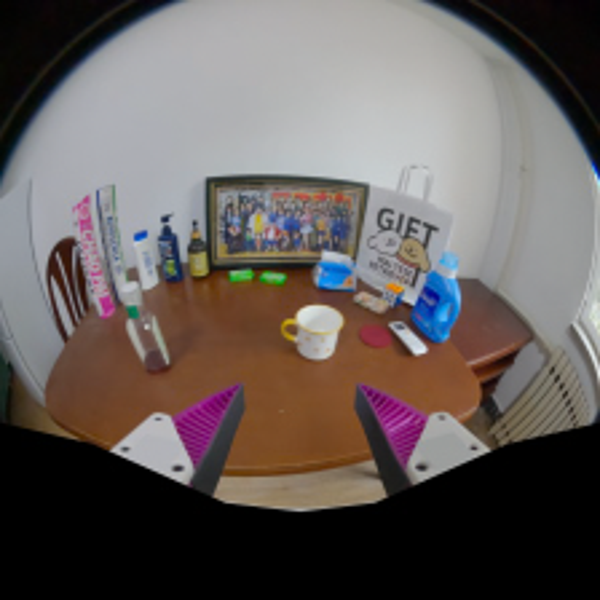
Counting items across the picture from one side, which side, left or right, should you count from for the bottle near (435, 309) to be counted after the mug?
left
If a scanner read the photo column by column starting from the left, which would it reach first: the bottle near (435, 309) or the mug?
the mug
